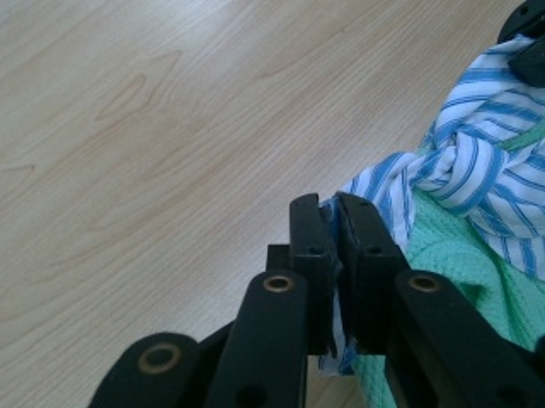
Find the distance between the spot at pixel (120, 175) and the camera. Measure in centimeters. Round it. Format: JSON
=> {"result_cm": 18}
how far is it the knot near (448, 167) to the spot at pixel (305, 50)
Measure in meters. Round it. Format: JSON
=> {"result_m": 0.12}
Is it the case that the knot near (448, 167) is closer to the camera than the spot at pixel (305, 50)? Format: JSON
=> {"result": true}
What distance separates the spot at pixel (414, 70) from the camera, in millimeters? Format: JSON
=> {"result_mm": 201}
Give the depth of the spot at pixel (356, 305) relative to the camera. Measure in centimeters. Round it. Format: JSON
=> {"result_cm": 8}
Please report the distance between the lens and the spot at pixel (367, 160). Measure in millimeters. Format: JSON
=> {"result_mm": 180}
